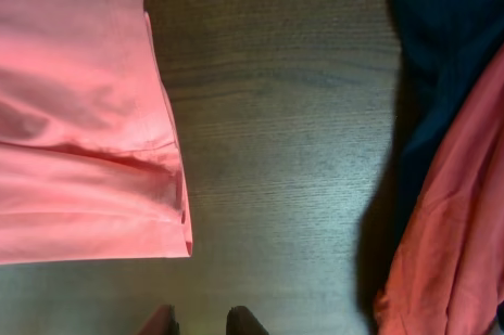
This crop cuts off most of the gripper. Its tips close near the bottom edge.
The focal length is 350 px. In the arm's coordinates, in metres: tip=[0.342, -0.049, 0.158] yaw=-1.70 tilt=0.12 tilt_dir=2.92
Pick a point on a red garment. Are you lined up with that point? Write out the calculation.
Red garment: at (475, 247)
Spot straight below the gripper: (204, 116)
Error right in the image: about 0.182 m
Error up in the image: about -0.071 m
Image right, in the arm's axes = (cos(yaw), sin(yaw)) = (cos(-1.70), sin(-1.70)) = (-0.129, -0.992)
Image up, in the arm's axes = (-sin(yaw), cos(yaw)) = (0.992, -0.129)
Move = error right * image right + error up * image up = 0.182 * (-0.129, -0.992) + (-0.071) * (0.992, -0.129) = (-0.094, -0.171) m
New position = tip + move = (0.342, -0.049) + (-0.094, -0.171) = (0.248, -0.220) m
Length of the move = sqrt((-0.094)^2 + (-0.171)^2) = 0.195 m
Lined up (within 0.02 m)? 0.195 >= 0.02, so no
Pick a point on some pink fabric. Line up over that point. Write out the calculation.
Pink fabric: at (19, 160)
Spot straight below the gripper: (204, 116)
Error right in the image: about -0.135 m
Error up in the image: about -0.033 m
Image right, in the arm's axes = (cos(yaw), sin(yaw)) = (cos(-1.70), sin(-1.70)) = (-0.129, -0.992)
Image up, in the arm's axes = (-sin(yaw), cos(yaw)) = (0.992, -0.129)
Move = error right * image right + error up * image up = -0.135 * (-0.129, -0.992) + (-0.033) * (0.992, -0.129) = (-0.015, 0.138) m
New position = tip + move = (0.342, -0.049) + (-0.015, 0.138) = (0.327, 0.089) m
Length of the move = sqrt((-0.015)^2 + 0.138^2) = 0.139 m
Already lined up (within 0.02 m)? 0.139 >= 0.02, so no
